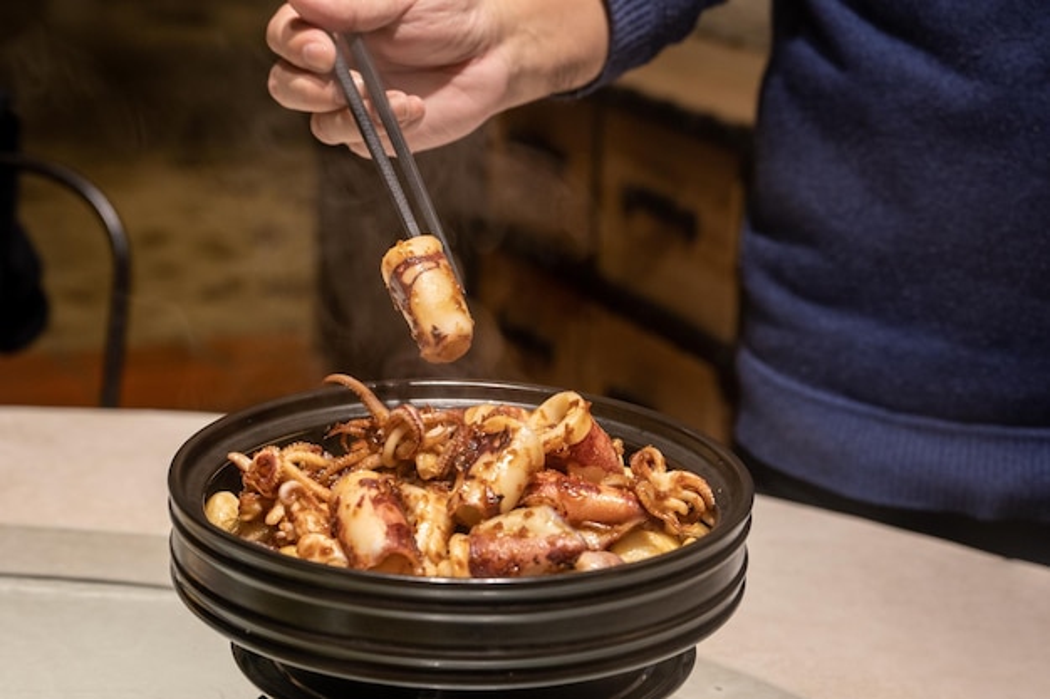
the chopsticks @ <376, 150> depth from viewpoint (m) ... 0.884
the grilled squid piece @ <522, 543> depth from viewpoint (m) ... 0.752
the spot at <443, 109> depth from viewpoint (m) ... 1.128
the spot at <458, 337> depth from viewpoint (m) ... 0.843
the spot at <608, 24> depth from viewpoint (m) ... 1.247
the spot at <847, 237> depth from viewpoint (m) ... 1.263
